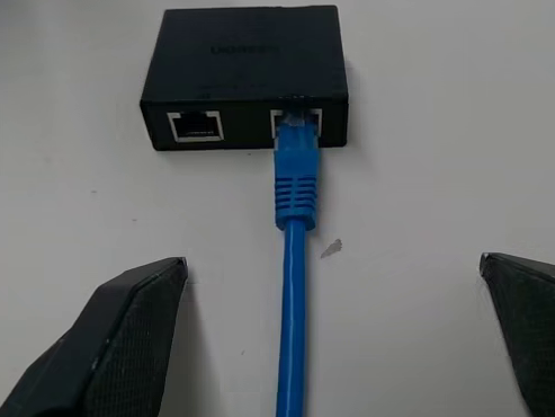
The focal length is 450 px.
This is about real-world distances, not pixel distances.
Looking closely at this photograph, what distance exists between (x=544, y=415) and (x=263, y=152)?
89 millimetres

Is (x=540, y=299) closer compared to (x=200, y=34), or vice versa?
(x=540, y=299)

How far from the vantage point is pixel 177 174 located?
4.79 inches

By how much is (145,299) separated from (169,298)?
0.047 feet

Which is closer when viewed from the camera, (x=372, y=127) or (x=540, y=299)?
(x=540, y=299)

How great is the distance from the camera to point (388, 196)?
0.115 m

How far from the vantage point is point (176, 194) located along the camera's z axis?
0.118m

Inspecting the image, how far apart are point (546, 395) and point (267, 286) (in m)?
0.058

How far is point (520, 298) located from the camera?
0.265 feet

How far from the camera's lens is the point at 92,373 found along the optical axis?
5.9cm

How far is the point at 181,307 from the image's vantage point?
9.9cm

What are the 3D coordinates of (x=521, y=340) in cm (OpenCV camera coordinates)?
(4.6, 2.5, 8.1)

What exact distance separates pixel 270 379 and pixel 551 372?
51 millimetres

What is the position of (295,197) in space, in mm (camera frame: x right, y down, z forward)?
(4, -2, 103)

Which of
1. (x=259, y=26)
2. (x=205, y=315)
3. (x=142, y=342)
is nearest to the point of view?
(x=142, y=342)

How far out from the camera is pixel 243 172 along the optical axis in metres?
0.121

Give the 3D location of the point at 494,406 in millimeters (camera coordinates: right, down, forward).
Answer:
(43, 39, 85)

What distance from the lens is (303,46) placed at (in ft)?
0.408

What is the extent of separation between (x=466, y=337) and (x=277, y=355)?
4.1 centimetres

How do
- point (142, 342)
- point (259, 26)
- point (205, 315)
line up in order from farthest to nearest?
point (259, 26), point (205, 315), point (142, 342)

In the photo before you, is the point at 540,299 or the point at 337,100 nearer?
the point at 540,299

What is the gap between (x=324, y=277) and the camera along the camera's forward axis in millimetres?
102

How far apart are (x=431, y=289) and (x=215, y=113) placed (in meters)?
0.069
